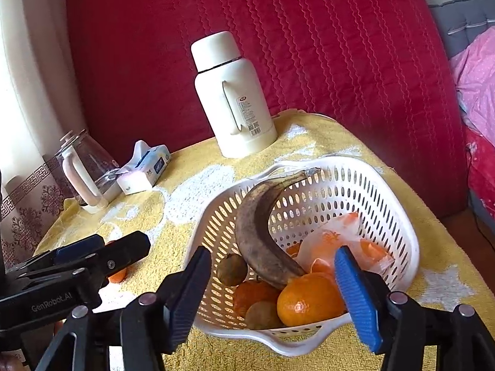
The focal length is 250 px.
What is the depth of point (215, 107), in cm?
42.7
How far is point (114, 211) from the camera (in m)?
0.46
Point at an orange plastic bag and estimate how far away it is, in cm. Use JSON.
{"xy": [316, 254], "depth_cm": 18.0}
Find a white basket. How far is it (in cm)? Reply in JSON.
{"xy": [347, 185], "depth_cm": 23.4}
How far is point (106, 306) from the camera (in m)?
0.24
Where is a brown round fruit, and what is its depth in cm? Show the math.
Pixel: (232, 268)
Edges: (223, 258), (241, 282)
Size in pixels = √((241 − 223)² + (282 − 258)²) = 30 px
Physical size ≈ 2.5 cm
Depth = focal length × physical size ÷ size in pixels = 250 × 2.5 ÷ 30 = 20.8 cm
